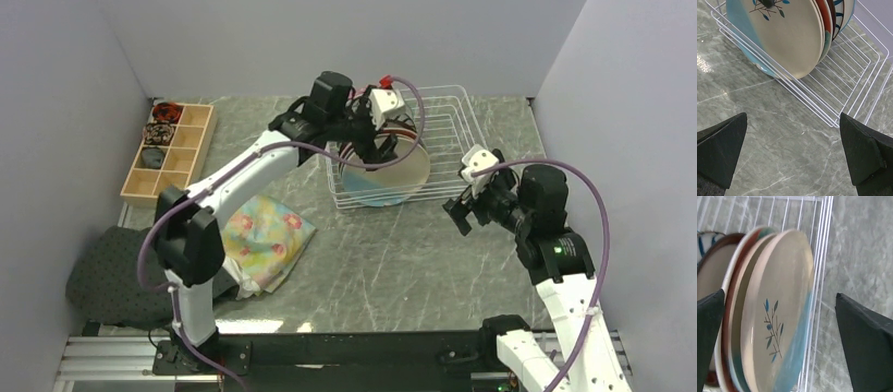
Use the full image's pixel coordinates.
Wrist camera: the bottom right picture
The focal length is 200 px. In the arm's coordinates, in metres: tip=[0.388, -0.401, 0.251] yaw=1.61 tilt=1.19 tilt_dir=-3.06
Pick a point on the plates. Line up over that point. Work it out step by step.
Plates: pixel (773, 317)
Spot straight below the gripper: (791, 313)
Offset right in the image: about -0.015 m
Offset up in the image: about -0.009 m
Image right, in the arm's axes = (cos(yaw), sin(yaw)) = (cos(1.61), sin(1.61)) = (-0.039, 0.999)
Image up, in the arm's axes = (-sin(yaw), cos(yaw)) = (-0.999, -0.039)
Move = offset right * image right + offset up * image up = -0.015 * (-0.039, 0.999) + (-0.009) * (-0.999, -0.039) = (0.010, -0.015) m
Goal = tip + move = (0.388, -0.401) + (0.010, -0.015) = (0.398, -0.416) m
Length of the move = sqrt(0.010^2 + (-0.015)^2) = 0.018 m
Already lined up (within 0.02 m)? 0.018 < 0.02, so yes
